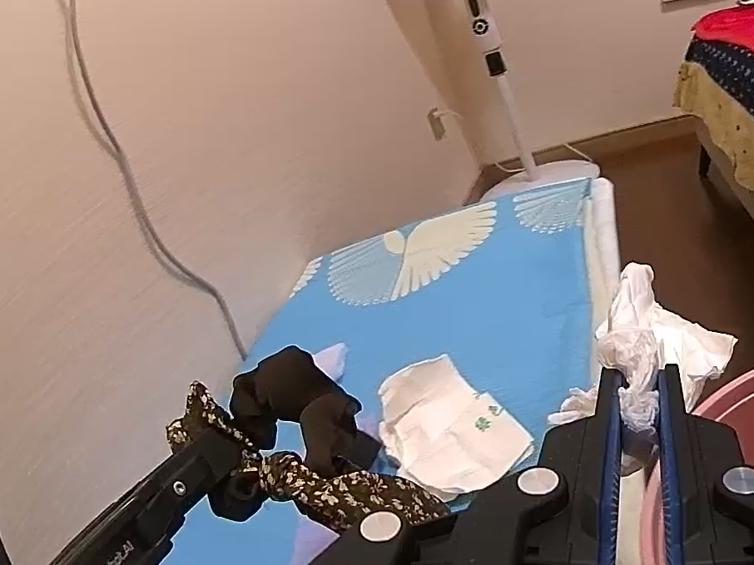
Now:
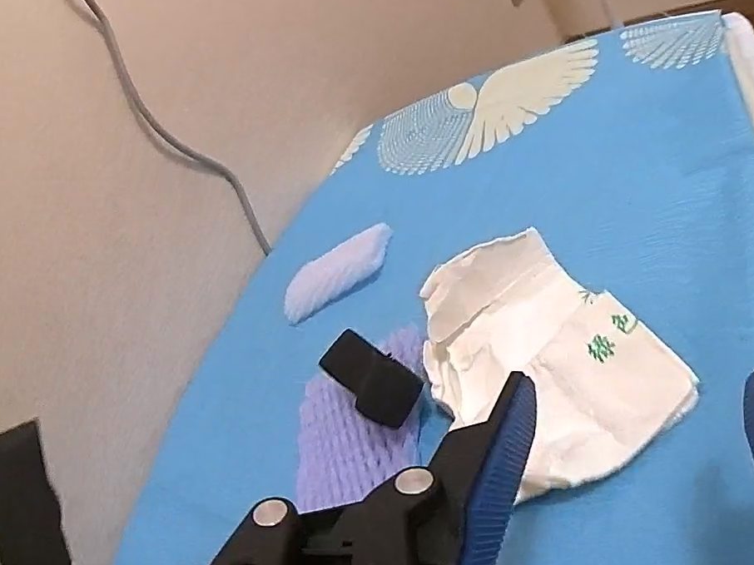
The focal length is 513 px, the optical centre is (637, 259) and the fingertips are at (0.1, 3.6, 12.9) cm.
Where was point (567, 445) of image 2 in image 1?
[462, 475]
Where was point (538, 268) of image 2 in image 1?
[449, 379]
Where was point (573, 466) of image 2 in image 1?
[466, 486]
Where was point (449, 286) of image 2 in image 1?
[396, 389]
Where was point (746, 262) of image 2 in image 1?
[568, 378]
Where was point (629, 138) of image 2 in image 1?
[511, 290]
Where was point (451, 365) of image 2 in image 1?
[397, 436]
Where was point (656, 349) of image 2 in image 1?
[512, 424]
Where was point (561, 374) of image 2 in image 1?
[461, 438]
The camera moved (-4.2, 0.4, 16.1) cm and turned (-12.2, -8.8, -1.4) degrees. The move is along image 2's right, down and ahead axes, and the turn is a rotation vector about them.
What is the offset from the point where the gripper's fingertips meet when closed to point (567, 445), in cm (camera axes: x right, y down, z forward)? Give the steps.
Match in image 1: (462, 475)
Lens distortion: too large to triangulate
Depth ≈ 17.2 cm
Right of the camera ≈ -2.5 cm
Down from the camera ≈ 6.6 cm
From the fingertips = (right, down, depth) - fingertips = (-2.5, 6.6, 17.2) - (0.1, 3.6, 12.9) = (-2.6, 3.0, 4.3) cm
Between the fingers? no
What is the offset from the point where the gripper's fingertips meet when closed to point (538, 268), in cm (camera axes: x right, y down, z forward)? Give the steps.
Match in image 1: (449, 379)
Lens distortion: too large to triangulate
Depth ≈ 25.4 cm
Right of the camera = (x - centre x) * depth / focal length = (538 - 637) * 25.4 / 513 = -4.9 cm
Down from the camera = (y - centre y) * depth / focal length = (268 - 259) * 25.4 / 513 = 0.4 cm
From the fingertips = (right, down, depth) - fingertips = (-4.9, 0.4, 25.4) - (0.1, 3.6, 12.9) = (-5.0, -3.2, 12.5) cm
Between the fingers? no
